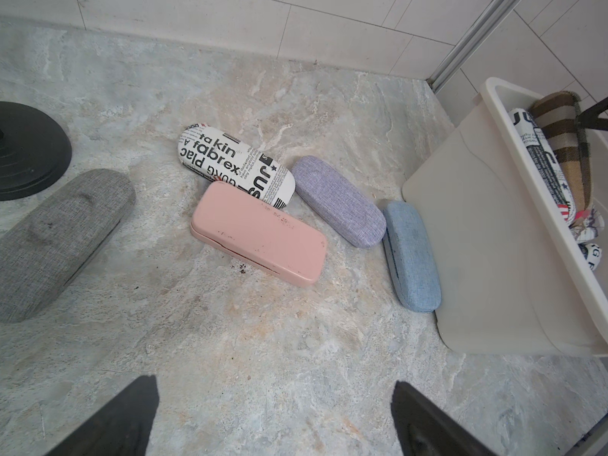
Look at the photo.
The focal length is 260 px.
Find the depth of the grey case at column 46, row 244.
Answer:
~20 cm
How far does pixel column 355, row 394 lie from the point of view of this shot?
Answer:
~29 cm
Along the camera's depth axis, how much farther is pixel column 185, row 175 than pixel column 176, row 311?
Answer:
~7 cm
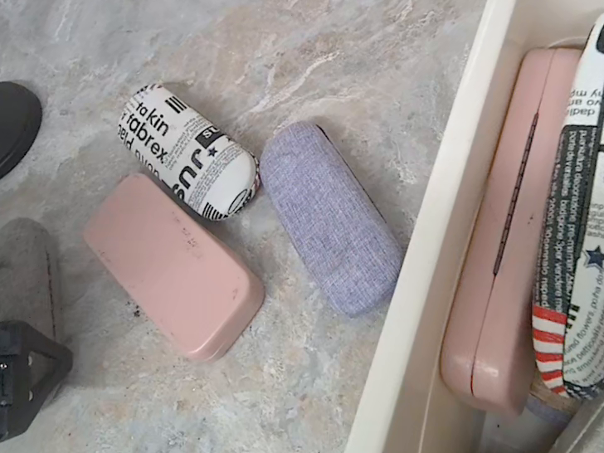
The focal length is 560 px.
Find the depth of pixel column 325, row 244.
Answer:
~40 cm
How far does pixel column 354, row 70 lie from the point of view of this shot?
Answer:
~49 cm
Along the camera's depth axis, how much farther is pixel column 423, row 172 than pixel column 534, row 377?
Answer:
~18 cm
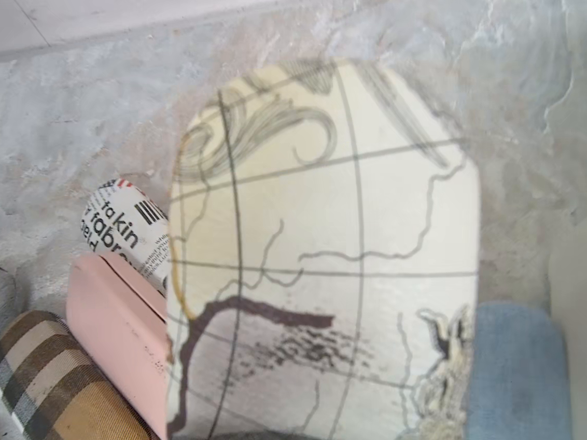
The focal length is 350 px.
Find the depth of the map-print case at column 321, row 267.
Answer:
~6 cm
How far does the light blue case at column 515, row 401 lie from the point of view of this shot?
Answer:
~19 cm
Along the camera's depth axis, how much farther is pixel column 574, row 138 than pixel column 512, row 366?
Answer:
~10 cm
